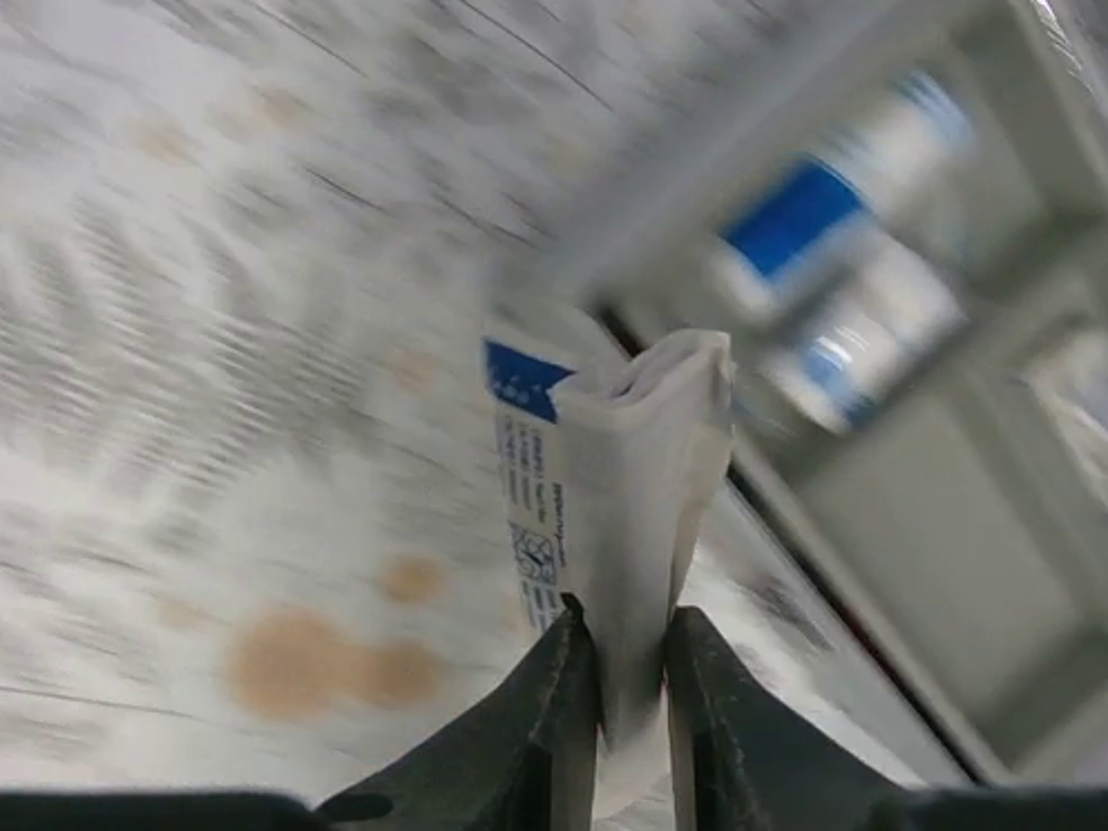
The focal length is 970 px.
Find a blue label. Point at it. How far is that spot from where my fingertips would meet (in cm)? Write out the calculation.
Where the fingertips would meet: pixel (631, 626), depth ≈ 14.9 cm
Blue label: pixel (814, 199), depth ≈ 26.6 cm
Ahead = object depth − fingertip depth = 26.6 − 14.9 = 11.7 cm
Right of the fingertips ≈ 5.0 cm
Down from the fingertips ≈ -10.3 cm
Total distance = √(ahead² + right² + down²) = √(11.7² + 5.0² + (-10.3)²) = 16.4 cm
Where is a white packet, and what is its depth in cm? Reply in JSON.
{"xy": [617, 427], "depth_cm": 11.9}
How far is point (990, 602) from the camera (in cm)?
35.9
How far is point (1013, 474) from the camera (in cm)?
33.8
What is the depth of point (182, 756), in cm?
36.0
